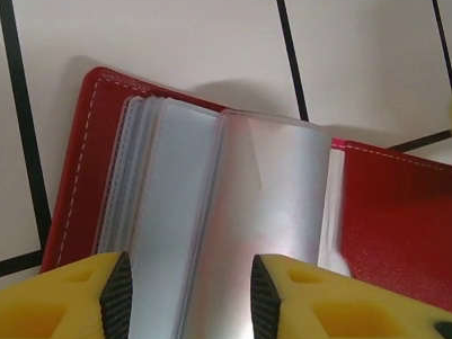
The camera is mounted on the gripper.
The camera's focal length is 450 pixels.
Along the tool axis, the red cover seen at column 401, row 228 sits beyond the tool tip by 0.061 m.
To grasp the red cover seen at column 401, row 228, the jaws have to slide right.
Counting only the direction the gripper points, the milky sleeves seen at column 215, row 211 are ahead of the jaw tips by 0.030 m.
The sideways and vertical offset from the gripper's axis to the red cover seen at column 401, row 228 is 0.080 m to the right and 0.041 m down.
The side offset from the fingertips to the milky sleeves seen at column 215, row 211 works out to 0.007 m to the right.
